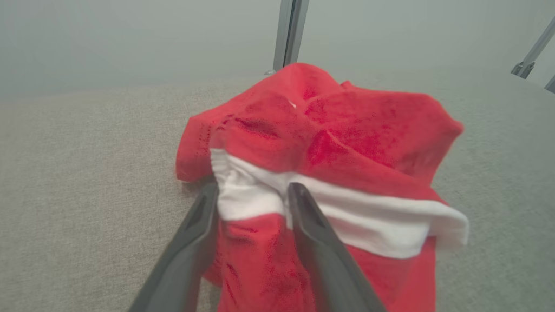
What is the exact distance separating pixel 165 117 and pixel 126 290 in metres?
0.17

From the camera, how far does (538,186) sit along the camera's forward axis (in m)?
0.25

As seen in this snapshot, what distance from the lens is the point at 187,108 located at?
284 millimetres

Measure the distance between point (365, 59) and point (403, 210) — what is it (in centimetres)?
75.9

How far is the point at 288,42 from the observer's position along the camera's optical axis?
0.68 m

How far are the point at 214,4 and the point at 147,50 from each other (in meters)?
0.17

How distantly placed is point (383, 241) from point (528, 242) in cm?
17.2

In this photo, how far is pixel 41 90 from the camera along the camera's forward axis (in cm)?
49.9

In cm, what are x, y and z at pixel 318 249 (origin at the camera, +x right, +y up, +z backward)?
(1.2, -2.8, -7.9)

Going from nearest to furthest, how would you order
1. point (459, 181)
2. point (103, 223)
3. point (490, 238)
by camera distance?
1. point (103, 223)
2. point (490, 238)
3. point (459, 181)

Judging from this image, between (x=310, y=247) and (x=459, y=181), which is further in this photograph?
(x=459, y=181)

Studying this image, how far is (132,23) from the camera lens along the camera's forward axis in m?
0.50

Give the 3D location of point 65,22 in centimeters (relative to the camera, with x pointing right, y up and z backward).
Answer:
(-37.9, 24.0, -45.3)

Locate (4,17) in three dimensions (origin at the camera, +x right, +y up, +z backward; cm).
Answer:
(-46.0, 23.7, -40.9)

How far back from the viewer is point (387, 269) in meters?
0.11

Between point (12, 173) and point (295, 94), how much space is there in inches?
8.82

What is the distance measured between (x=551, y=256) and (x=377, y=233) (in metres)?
0.19

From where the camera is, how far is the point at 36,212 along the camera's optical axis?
0.539 ft

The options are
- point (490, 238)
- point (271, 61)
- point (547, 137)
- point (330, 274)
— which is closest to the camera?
point (330, 274)

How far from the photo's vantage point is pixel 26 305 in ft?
0.41

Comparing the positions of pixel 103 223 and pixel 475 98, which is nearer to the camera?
pixel 103 223

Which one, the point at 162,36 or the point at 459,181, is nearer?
the point at 459,181

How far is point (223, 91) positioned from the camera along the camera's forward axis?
12.89 inches
